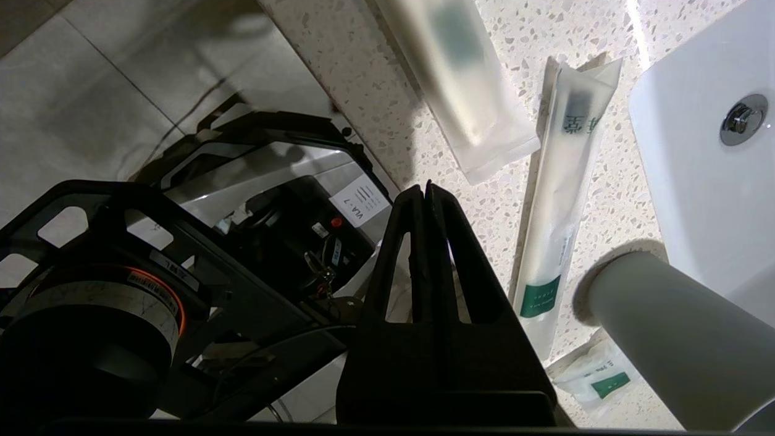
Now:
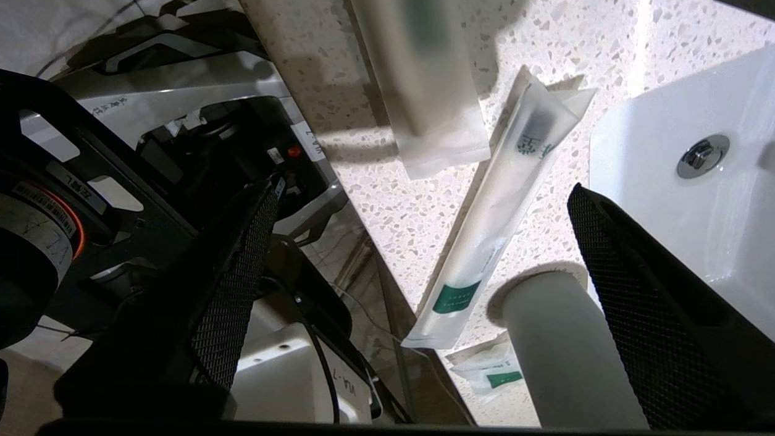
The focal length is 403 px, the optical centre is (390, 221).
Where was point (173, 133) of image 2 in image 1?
[225, 230]
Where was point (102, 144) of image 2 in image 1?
[190, 227]
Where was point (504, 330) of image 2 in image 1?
[597, 328]
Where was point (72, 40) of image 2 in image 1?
[128, 172]
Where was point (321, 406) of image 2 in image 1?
out of view
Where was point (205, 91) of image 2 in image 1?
[247, 185]
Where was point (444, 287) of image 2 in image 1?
[526, 288]
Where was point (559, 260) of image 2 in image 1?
[633, 240]
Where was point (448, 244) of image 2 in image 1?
[519, 245]
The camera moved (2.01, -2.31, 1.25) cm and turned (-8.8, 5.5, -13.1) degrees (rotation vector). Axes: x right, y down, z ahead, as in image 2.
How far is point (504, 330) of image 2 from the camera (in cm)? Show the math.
In image 1: (597, 328)
Lens distortion: small
Without the rotation = (597, 328) rotated by (8.8, -5.5, 13.1) degrees = (524, 298)
Shift in y = 298 - 330 = -32 px
Pixels from centre = 298 - 221 = 77 px
Depth = (focal length × move down - pixels from centre × move ahead) / shift = (403 × (-2.31) - 77 × 1.25) / (-32) = (-930.93 - 96.25) / (-32) = -1027.18 / (-32) = 32.1 cm
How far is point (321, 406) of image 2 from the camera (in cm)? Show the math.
In image 1: out of view, so can't triangulate
Estimated depth ≈ 37.6 cm
